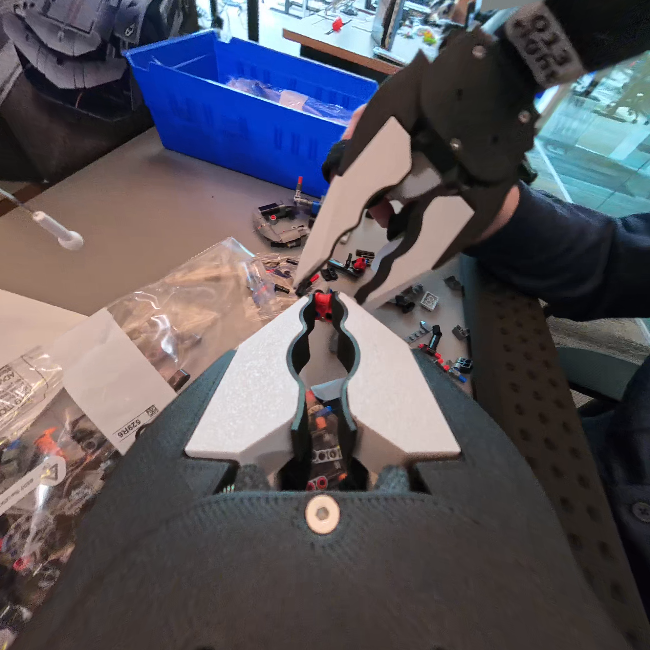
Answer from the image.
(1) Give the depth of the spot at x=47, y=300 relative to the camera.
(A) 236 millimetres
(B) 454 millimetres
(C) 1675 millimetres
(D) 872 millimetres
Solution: A
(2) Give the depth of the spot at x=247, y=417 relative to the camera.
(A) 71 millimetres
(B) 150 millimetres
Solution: A
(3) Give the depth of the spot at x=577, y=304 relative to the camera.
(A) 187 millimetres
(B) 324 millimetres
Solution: B
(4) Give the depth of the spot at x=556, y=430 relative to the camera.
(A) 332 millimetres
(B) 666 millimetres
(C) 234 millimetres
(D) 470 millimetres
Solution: C
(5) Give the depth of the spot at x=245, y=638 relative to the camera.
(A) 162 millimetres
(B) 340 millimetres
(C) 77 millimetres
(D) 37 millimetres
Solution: D
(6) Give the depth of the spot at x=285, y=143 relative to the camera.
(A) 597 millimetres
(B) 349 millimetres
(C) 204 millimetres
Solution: B
